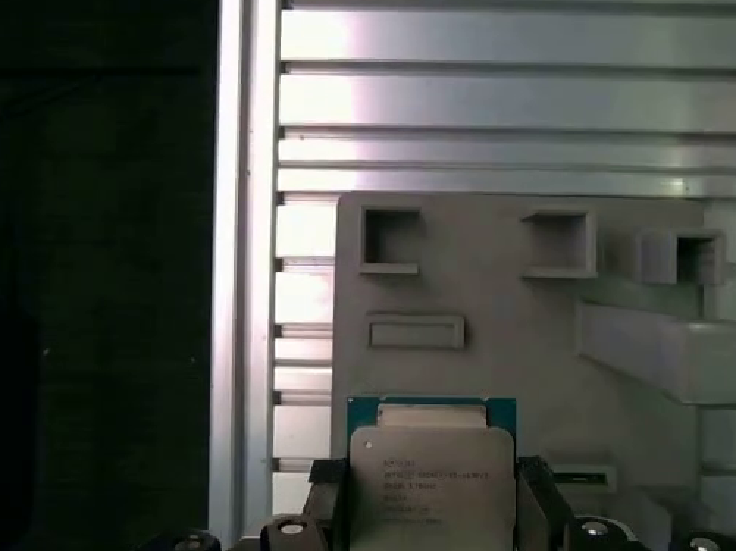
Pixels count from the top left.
How far apart are the spot at column 701, row 360 and the spot at column 275, row 265 in real space, point to point?
A) 14.3 centimeters
B) 23.8 centimeters
C) 39.5 centimeters
Answer:
B) 23.8 centimeters
How far apart are the spot at column 44, row 241 and the spot at column 376, row 55 in real space, point to point?
A) 391.6 centimeters
B) 109.8 centimeters
C) 58.1 centimeters
D) 207.3 centimeters
Answer:
B) 109.8 centimeters
How far apart are the spot at column 9, row 159 and the spot at column 298, row 234 in real space, point to point?
A) 113.0 centimeters
B) 55.5 centimeters
Answer:
A) 113.0 centimeters
Tell me the distance from the camera to the spot at column 44, row 241.
A) 194.1 centimeters
B) 492.3 centimeters
C) 309.1 centimeters
D) 121.9 centimeters
Answer:
D) 121.9 centimeters
Who's closer to the camera, the spot at column 701, row 360 or the spot at column 275, row 265?
A) the spot at column 701, row 360
B) the spot at column 275, row 265
Answer:
A) the spot at column 701, row 360
What's the depth to the spot at column 729, row 234?
A) 57.4 centimeters
B) 34.1 centimeters
Answer:
B) 34.1 centimeters
